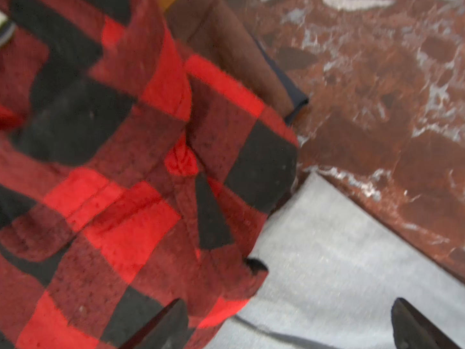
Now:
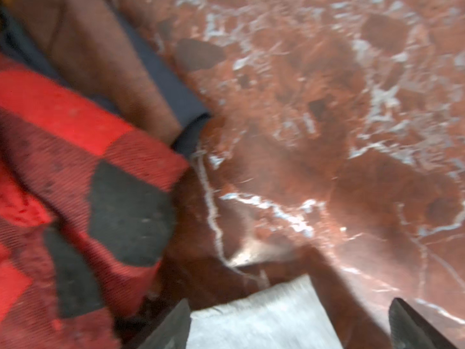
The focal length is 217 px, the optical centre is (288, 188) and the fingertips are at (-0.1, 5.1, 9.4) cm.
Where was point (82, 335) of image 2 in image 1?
[218, 263]
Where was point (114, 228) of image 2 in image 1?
[253, 176]
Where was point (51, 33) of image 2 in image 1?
[189, 36]
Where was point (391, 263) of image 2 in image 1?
[443, 218]
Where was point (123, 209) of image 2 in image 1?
[268, 158]
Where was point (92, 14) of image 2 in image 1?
[231, 23]
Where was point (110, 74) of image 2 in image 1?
[240, 67]
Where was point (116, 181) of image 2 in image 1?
[264, 136]
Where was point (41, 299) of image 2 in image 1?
[187, 232]
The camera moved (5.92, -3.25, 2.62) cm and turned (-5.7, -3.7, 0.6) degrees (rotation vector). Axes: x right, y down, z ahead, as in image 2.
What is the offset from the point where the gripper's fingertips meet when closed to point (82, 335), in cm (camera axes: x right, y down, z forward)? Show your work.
Same point in image 1: (218, 263)
Lens distortion: small
Corrected for the turn = (218, 263) rotated by (5.7, 3.7, -0.6) degrees = (236, 239)
Parallax in x = 236 − 82 = 154 px
Pixels from centre = 236 − 288 = -52 px
Depth = (focal length × move right − pixels from centre × move ahead) / parallax = (217 × 5.92 − (-52) × 2.62) / 154 = (1284.64 − (-136.24)) / 154 = 1420.88 / 154 = 9.2 cm
Right of the camera ≈ -8.8 cm
Down from the camera ≈ 5.9 cm
Offset = (right, down, depth) − fingertips = (-8.8, 5.9, 9.2) − (-0.1, 5.1, 9.4) = (-8.7, 0.8, -0.2) cm
Between the fingers? no
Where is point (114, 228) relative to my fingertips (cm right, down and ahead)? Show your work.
Same point in image 1: (253, 176)
Lens distortion: small
Corrected for the turn = (253, 176) rotated by (5.7, 3.7, -0.6) degrees = (267, 155)
Parallax in x = 267 − 114 = 153 px
Pixels from centre = 267 − 288 = -21 px
Depth = (focal length × move right − pixels from centre × move ahead) / parallax = (217 × 5.92 − (-21) × 2.62) / 153 = (1284.64 − (-55.02)) / 153 = 1339.66 / 153 = 8.8 cm
Right of the camera = (x − centre x) × depth / focal length = (114 − 288) × 8.8 / 217 = -7.1 cm
Down from the camera = (y − centre y) × depth / focal length = (228 − 188) × 8.8 / 217 = 1.6 cm
Offset = (right, down, depth) − fingertips = (-7.1, 1.6, 8.8) − (-0.1, 5.1, 9.4) = (-7.0, -3.5, -0.6) cm
Between the fingers? no
